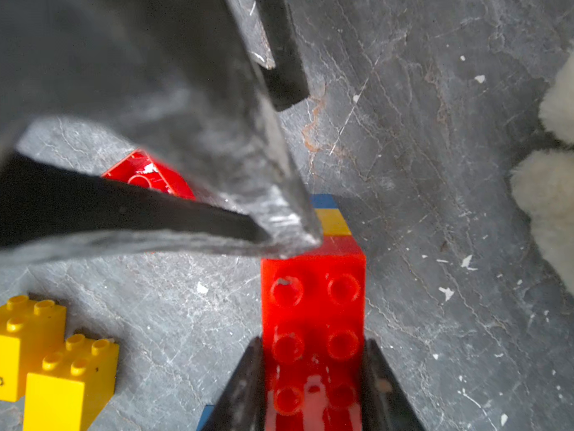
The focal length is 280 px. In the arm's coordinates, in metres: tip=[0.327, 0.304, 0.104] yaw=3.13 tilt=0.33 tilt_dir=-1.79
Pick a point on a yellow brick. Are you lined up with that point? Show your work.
Yellow brick: pixel (10, 336)
Going straight down, the gripper lands at: (319, 352)
Gap right in the picture ≈ -0.167 m
Gap up in the picture ≈ -0.032 m (as if seen from straight overhead; perspective puts the point's pixel above the landing spot)
Picture right, in the arm's axes = (cos(yaw), sin(yaw)) = (cos(3.13), sin(3.13)) = (-1.000, 0.012)
Picture up, in the arm's axes = (-sin(yaw), cos(yaw)) = (-0.012, -1.000)
Move = gap right × picture right + gap up × picture up = -0.167 × (-1.000, 0.012) + (-0.032) × (-0.012, -1.000) = (0.167, 0.030) m
Goal = tip + move = (0.327, 0.304) + (0.167, 0.030) = (0.494, 0.334) m
Length of the move = √(0.167² + 0.030²) = 0.170 m
Lined up (within 0.02 m)? 0.170 ≥ 0.02, so no
